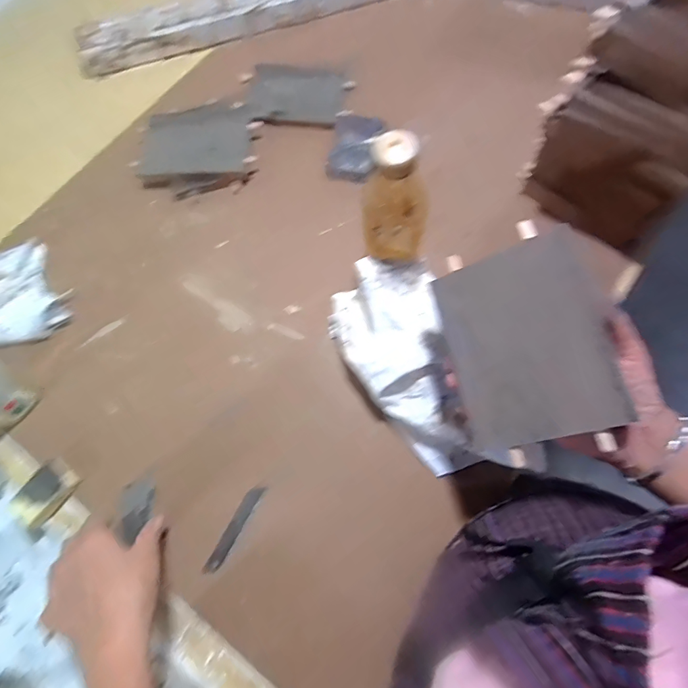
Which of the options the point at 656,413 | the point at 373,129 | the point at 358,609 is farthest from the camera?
the point at 373,129

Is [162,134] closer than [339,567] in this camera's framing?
No

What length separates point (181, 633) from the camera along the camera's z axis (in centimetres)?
42.9

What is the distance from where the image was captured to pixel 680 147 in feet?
1.312

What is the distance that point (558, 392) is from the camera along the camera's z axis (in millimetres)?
313

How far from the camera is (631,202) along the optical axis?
19.37 inches

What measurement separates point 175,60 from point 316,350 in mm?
573

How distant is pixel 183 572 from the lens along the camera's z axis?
442mm

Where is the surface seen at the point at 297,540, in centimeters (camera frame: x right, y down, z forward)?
(-5.8, 24.5, 51.3)

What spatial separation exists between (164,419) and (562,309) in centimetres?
46.0

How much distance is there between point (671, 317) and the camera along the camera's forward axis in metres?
1.768

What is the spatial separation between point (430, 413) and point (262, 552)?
0.258 meters

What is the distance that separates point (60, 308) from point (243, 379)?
0.256 meters

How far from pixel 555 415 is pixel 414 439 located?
7.23 inches

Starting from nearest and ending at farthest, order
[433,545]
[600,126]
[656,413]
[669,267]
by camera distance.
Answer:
1. [656,413]
2. [600,126]
3. [433,545]
4. [669,267]

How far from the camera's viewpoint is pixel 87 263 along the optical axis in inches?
26.48

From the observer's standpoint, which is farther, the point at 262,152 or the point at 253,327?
the point at 262,152

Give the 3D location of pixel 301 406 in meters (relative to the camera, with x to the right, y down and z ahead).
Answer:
(-0.059, 0.088, 0.575)

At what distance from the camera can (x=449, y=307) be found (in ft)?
1.154

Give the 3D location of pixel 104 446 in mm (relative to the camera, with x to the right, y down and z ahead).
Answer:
(-289, 123, 496)

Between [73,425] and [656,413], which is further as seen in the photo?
[73,425]

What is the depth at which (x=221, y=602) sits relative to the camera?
43.7cm

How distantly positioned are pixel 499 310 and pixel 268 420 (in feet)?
1.127
